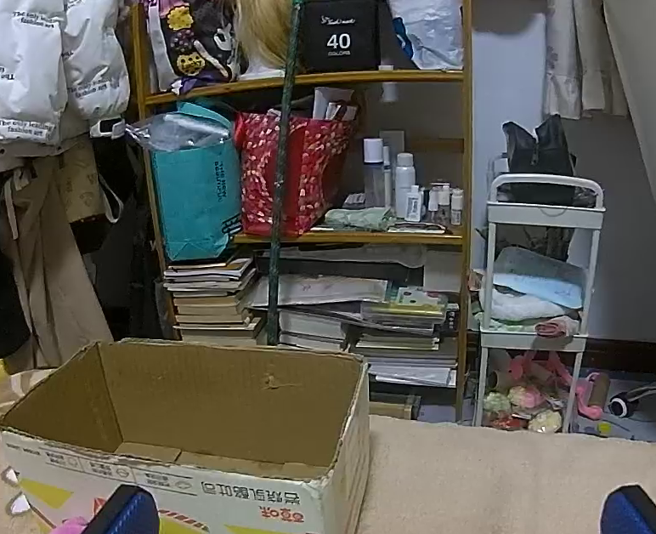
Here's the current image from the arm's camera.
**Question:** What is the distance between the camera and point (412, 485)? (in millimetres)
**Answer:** 399

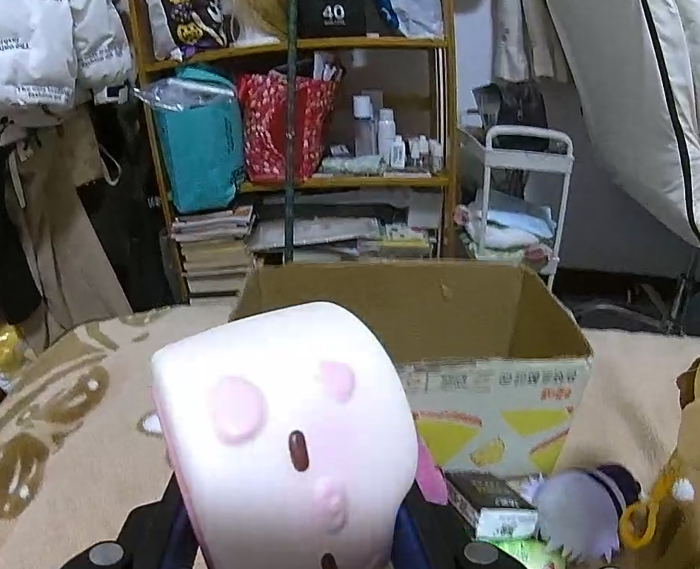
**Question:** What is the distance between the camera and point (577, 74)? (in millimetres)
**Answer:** 942

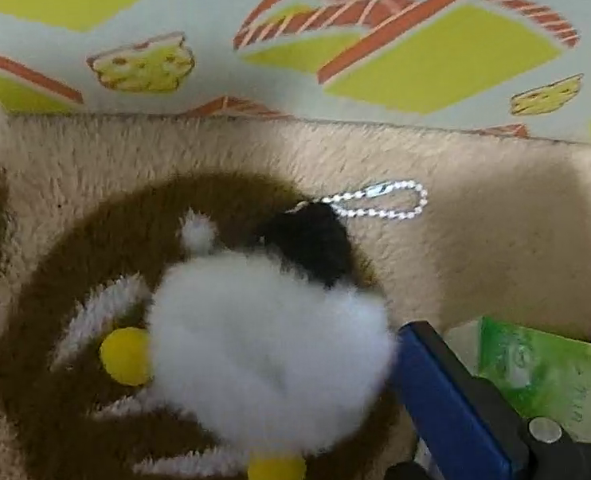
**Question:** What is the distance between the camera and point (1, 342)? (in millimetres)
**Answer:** 122

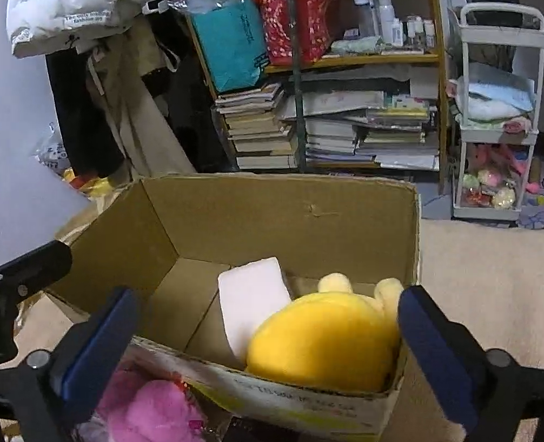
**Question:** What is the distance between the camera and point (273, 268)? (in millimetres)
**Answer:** 255

